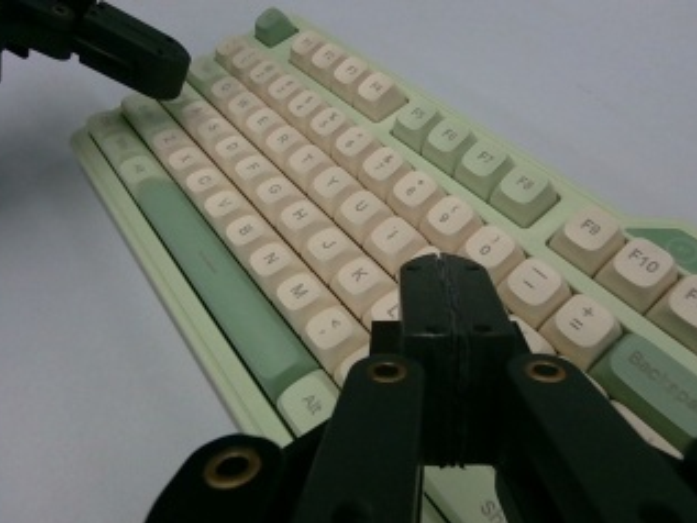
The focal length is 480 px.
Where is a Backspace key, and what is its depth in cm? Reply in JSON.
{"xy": [682, 398], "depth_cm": 12.3}
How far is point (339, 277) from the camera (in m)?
0.163
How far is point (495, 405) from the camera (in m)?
0.077
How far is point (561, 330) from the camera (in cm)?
13.9
